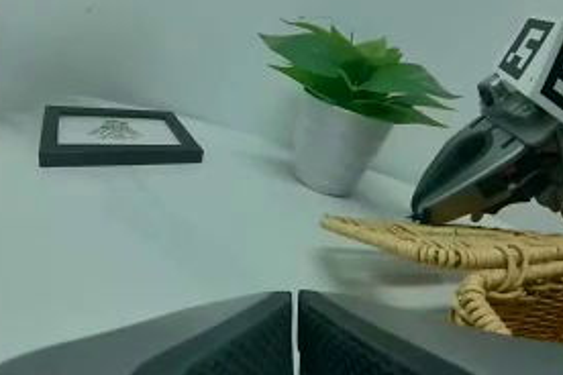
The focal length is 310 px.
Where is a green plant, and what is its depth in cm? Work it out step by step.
Location: (366, 80)
Edge pixels: (262, 40), (438, 99)
Size in pixels = √((438 - 262)² + (99 - 40)²) = 186 px
True size ≈ 18.1 cm
Distance from the camera = focal length · true size / size in pixels = 310 · 18.1 / 186 = 30.2 cm
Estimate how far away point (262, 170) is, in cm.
36.0
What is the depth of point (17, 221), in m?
0.166
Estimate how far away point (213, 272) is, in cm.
19.5
